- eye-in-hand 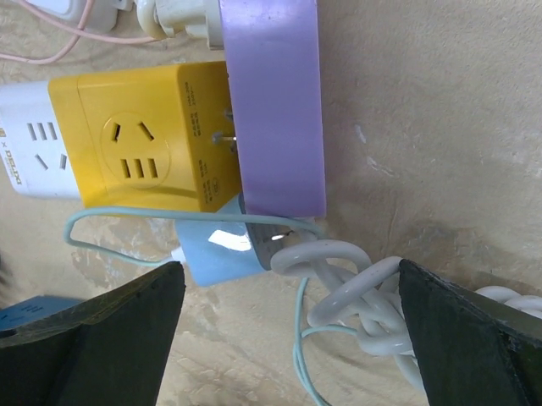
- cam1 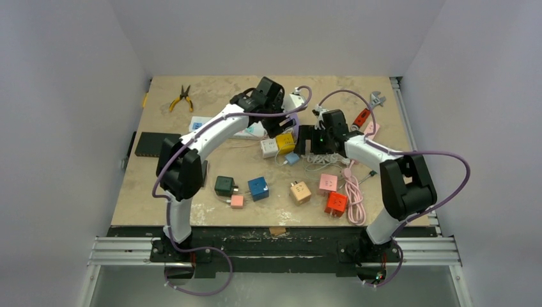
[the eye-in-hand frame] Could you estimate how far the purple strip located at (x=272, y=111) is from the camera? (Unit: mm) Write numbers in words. One hundred twenty-four millimetres.
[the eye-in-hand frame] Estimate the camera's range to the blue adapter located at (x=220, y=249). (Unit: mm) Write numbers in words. One hundred eighty-three millimetres.
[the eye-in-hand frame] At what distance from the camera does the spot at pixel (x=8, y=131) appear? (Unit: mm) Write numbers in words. One hundred eighty millimetres.
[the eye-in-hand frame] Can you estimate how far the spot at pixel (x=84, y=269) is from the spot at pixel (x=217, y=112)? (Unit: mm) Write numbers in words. One hundred eighty-seven millimetres.
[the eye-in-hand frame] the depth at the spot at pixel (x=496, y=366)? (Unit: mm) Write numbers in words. Seventy-three millimetres.
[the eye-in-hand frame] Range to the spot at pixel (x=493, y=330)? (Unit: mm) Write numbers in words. Seventy-four millimetres.
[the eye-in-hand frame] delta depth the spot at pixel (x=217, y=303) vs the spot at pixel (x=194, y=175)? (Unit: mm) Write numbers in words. Eighty-four millimetres.
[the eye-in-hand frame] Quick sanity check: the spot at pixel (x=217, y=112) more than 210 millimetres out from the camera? Nope.
